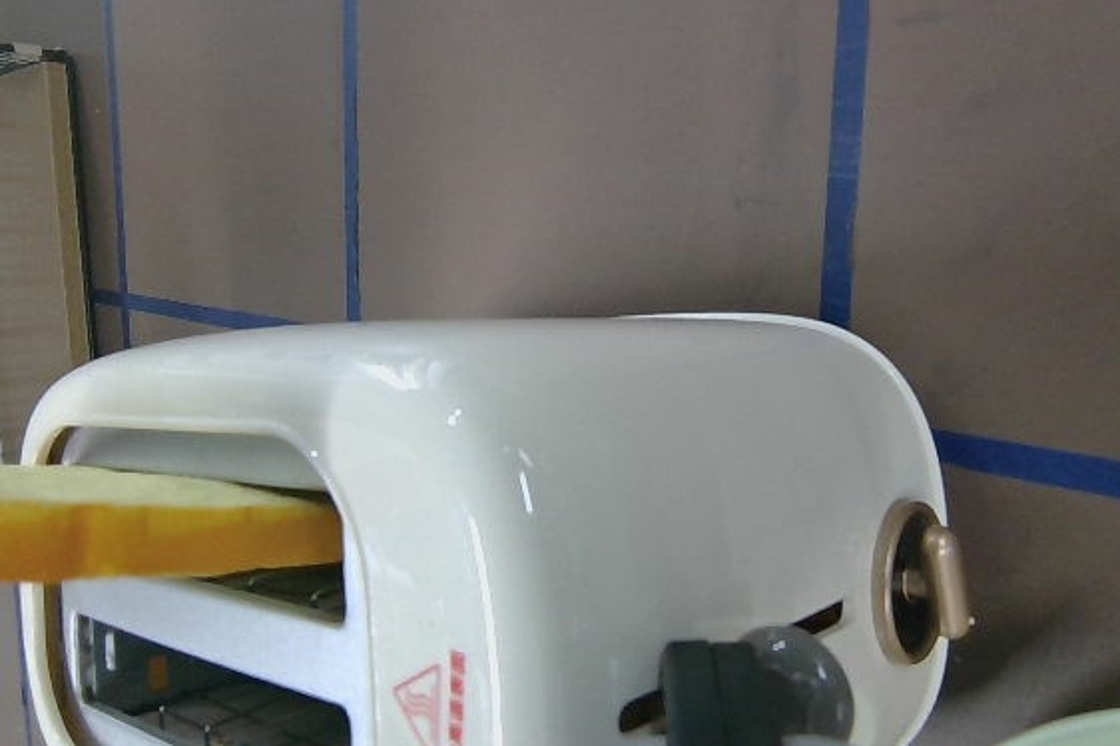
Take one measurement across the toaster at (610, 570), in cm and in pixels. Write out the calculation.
True span ~ 25.2 cm
Opposite edges: (20, 597), (954, 555)
Span in the image = sqrt((954 - 20)**2 + (597 - 555)**2) = 935 px
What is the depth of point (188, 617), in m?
0.204
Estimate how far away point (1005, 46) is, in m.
0.245
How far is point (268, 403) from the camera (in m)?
0.178
